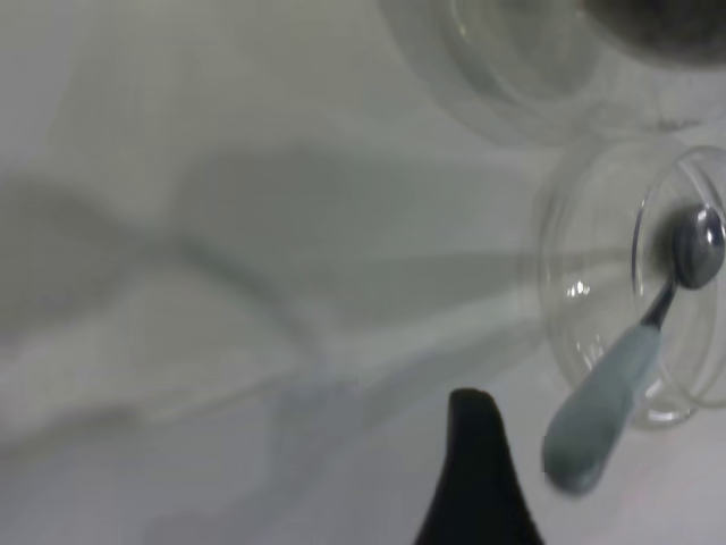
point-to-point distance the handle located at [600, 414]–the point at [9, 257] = 11.3 cm.
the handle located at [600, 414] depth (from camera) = 13.5 cm.
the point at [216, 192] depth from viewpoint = 14.6 cm.
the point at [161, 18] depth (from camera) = 14.1 cm.
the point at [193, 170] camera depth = 14.3 cm.
